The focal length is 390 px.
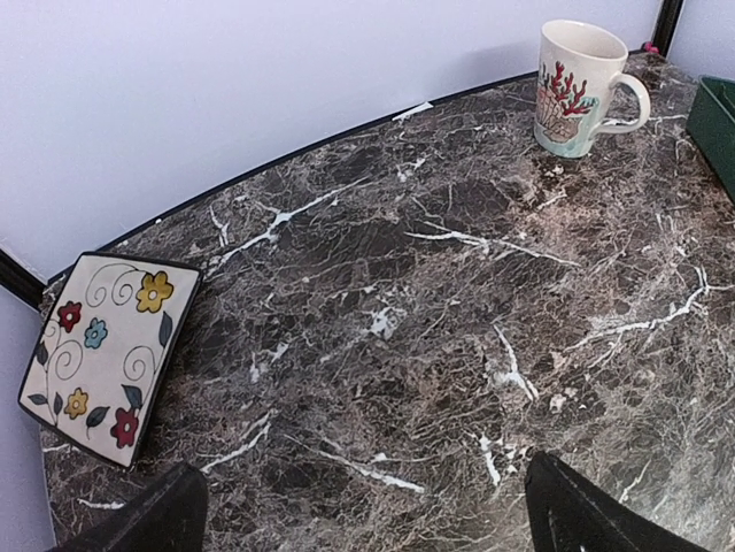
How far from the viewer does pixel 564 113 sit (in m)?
0.349

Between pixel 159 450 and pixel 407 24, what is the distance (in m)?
0.521

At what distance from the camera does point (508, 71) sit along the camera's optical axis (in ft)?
1.658

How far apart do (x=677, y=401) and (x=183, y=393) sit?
1.433ft

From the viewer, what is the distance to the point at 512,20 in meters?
0.434

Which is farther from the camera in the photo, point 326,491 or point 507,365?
point 507,365

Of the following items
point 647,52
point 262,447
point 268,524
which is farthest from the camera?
point 647,52

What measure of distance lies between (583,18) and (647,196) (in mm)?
338

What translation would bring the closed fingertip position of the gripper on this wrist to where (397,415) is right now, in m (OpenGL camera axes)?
(0.028, -0.052, -0.197)

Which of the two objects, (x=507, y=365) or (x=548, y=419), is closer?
(x=548, y=419)

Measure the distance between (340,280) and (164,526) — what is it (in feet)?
0.975

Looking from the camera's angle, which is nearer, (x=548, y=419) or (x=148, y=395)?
(x=548, y=419)

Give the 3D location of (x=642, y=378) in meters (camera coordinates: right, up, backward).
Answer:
(0.240, -0.085, -0.264)

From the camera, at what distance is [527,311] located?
0.316 m

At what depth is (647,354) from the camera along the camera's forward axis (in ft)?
0.897

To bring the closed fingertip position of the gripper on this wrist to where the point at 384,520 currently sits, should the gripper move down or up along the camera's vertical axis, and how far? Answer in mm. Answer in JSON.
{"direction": "down", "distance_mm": 122}

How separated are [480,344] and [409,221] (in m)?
0.141

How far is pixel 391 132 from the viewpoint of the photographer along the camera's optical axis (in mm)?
458

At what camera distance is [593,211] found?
0.357 metres

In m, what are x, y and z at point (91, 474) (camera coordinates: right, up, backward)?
(-0.260, -0.192, -0.290)

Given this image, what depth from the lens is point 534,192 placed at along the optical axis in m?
0.380

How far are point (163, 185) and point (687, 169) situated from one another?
667 millimetres

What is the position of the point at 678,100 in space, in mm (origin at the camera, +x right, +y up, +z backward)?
(508, 280, -436)

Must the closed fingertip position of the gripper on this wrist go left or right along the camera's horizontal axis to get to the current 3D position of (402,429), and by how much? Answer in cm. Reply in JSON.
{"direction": "right", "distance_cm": 3.2}

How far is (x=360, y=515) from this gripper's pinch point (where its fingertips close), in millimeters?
201

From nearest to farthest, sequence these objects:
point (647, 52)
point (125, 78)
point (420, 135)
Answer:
point (125, 78), point (420, 135), point (647, 52)

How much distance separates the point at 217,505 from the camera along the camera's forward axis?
0.268 m
